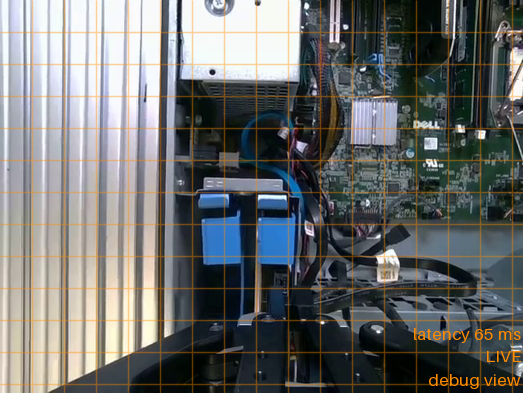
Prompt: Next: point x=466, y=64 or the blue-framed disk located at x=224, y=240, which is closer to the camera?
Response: The blue-framed disk located at x=224, y=240

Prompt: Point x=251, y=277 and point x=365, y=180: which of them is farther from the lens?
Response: Point x=365, y=180

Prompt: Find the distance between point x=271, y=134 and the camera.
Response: Roughly 25.3 centimeters

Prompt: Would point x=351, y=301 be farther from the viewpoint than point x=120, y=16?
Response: Nope

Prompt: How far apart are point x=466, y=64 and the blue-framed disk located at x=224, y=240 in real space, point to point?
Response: Roughly 27.2 centimeters

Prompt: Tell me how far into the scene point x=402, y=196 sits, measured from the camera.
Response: Roughly 31.2 centimeters

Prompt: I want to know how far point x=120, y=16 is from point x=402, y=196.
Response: Roughly 33.7 centimeters

